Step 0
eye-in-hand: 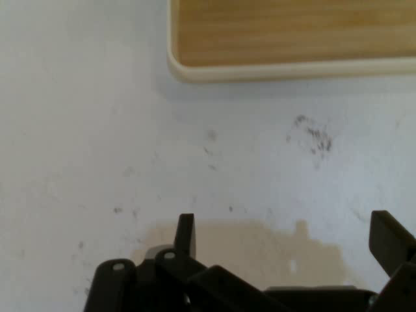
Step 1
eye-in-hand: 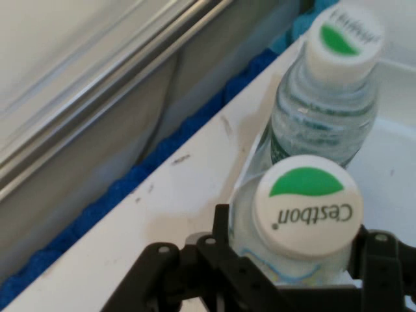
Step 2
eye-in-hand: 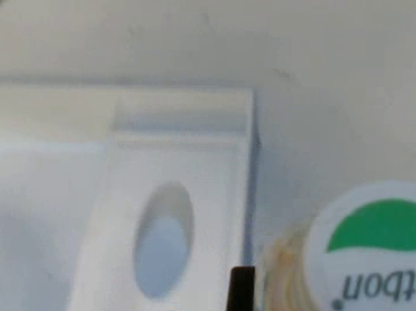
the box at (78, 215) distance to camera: 0.565 m
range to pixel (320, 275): 0.137 m
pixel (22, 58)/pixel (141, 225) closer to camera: Pixel (141, 225)
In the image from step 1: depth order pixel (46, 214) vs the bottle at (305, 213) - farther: Pixel (46, 214)
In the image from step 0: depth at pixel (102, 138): 0.308 m
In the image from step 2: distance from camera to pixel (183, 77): 0.631 m
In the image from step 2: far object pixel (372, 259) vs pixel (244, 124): Pixel (244, 124)
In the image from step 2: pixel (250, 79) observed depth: 0.623 m
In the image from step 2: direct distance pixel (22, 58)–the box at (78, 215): 0.183 m
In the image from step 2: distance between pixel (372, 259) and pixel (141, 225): 0.359 m
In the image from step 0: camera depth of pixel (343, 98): 0.293 m
